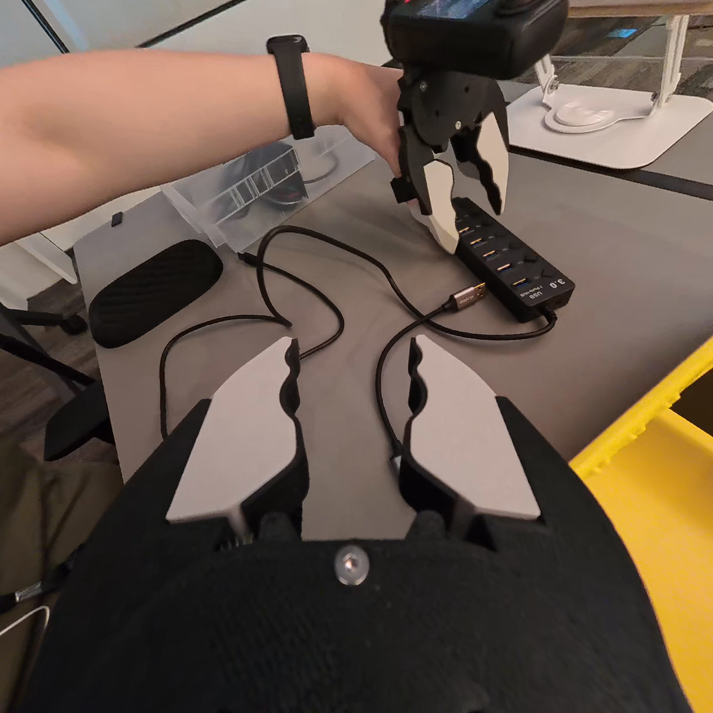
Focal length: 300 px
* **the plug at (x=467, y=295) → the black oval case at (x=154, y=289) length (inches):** 15.1
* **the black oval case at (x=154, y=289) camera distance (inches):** 15.3
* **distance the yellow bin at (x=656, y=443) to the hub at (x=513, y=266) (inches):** 6.5
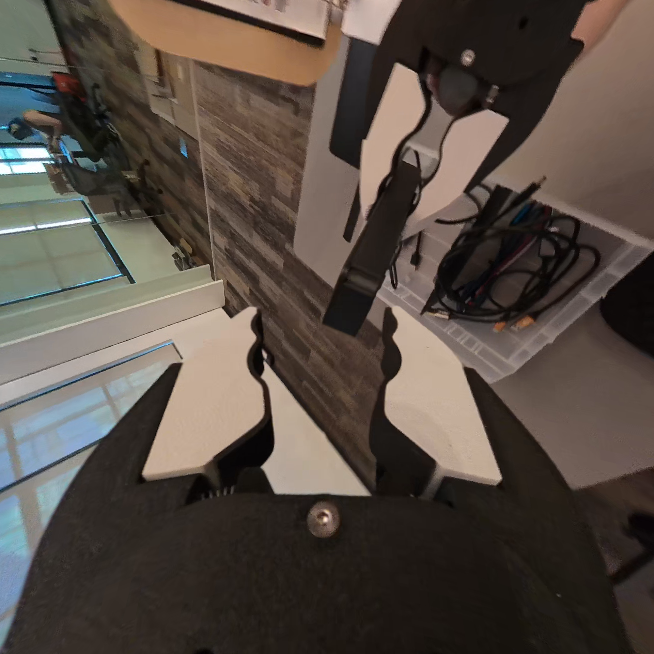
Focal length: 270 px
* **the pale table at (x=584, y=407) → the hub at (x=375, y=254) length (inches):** 17.6
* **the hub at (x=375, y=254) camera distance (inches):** 5.6
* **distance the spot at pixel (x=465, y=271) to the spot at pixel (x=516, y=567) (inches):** 17.9
